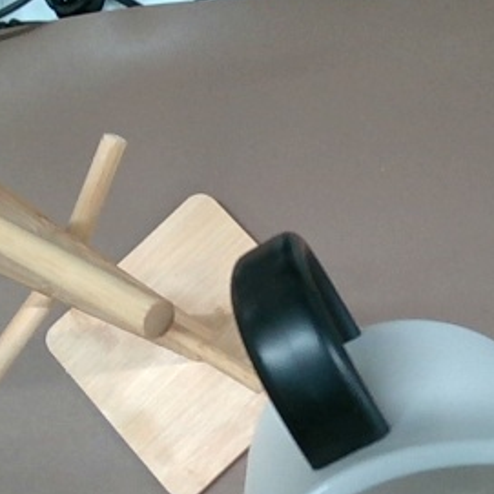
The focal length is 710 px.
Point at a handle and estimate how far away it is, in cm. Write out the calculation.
Position in the image: (294, 318)
Opposite edges: (256, 248), (357, 449)
Size in the image = √((357 − 256)² + (449 − 248)²) = 225 px
Actual size ≈ 3.7 cm
Depth = focal length × actual size ÷ size in the image = 710 × 3.7 ÷ 225 = 11.7 cm
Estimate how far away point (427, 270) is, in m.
0.485
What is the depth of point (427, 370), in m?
0.140
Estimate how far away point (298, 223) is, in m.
0.501
